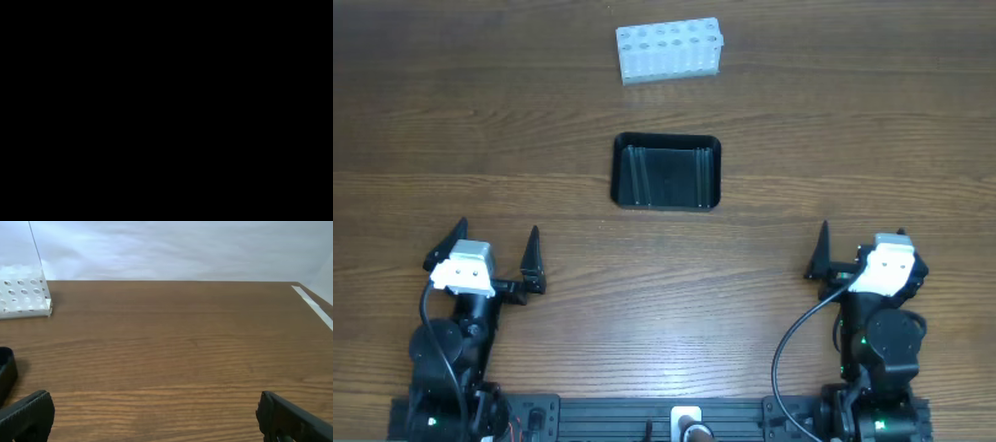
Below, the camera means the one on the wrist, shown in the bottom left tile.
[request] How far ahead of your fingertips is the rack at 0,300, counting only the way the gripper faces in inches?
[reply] 11.3
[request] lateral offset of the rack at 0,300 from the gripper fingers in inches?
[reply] left: 12.4
